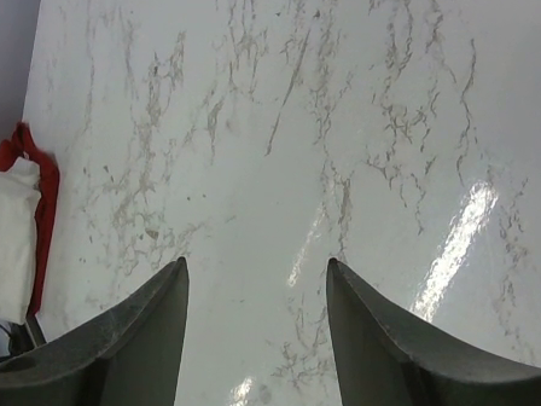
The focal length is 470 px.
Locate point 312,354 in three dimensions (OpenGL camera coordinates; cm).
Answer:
(2.6, -9.7, -30.0)

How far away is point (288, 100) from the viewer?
1.050 ft

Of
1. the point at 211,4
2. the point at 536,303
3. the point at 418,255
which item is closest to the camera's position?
the point at 536,303

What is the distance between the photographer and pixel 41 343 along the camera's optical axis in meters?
0.694

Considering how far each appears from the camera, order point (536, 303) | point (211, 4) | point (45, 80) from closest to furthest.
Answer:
point (536, 303)
point (211, 4)
point (45, 80)

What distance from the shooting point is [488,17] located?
0.733 ft

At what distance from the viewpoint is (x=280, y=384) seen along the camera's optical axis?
0.320 meters

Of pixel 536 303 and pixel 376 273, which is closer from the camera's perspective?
pixel 536 303

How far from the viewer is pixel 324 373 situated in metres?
0.292

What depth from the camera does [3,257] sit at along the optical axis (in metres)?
0.670

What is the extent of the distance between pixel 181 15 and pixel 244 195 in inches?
7.28

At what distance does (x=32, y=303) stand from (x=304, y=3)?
0.617 metres

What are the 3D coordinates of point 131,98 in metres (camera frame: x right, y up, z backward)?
(-0.145, 0.108, -0.488)

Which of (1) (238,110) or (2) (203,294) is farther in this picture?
(2) (203,294)

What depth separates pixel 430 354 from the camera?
0.078 m

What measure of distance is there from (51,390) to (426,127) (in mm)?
228

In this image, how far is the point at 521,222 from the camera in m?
0.211

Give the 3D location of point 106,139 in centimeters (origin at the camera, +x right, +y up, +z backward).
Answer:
(-18.4, 7.1, -52.9)

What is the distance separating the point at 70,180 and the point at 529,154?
55.0 cm

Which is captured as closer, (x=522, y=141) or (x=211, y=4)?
(x=522, y=141)

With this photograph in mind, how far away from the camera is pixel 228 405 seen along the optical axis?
0.361m

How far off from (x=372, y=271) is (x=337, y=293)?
0.474 feet

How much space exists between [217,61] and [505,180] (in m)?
0.244
